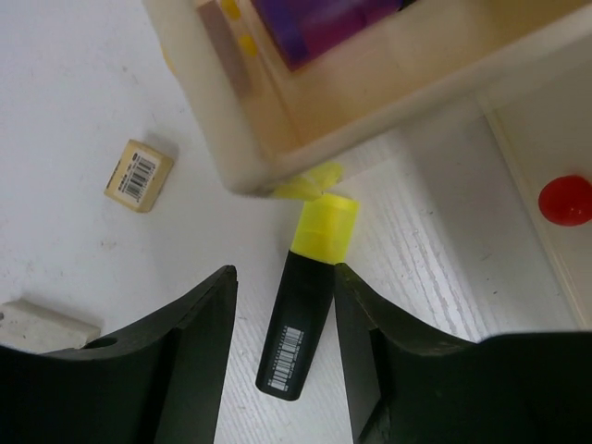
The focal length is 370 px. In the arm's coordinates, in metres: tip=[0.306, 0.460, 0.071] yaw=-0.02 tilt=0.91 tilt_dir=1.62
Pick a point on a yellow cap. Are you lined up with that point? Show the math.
Yellow cap: pixel (325, 228)
Where the gripper would land if lowered vertically: (292, 266)
Offset right in the image ≈ 0.016 m
Offset up in the image ≈ 0.017 m
Image right, in the arm's axes = (cos(yaw), sin(yaw)) = (cos(-0.02), sin(-0.02)) = (1.000, -0.020)
Image up, in the arm's axes = (-sin(yaw), cos(yaw)) = (0.020, 1.000)
Move = offset right * image right + offset up * image up = 0.016 * (1.000, -0.020) + 0.017 * (0.020, 1.000) = (0.016, 0.017) m
Target = tip + move = (0.306, 0.460) + (0.016, 0.017) = (0.322, 0.477) m
Length of the move = sqrt(0.016^2 + 0.017^2) = 0.023 m
Lined up (within 0.02 m)? 0.023 >= 0.02, so no
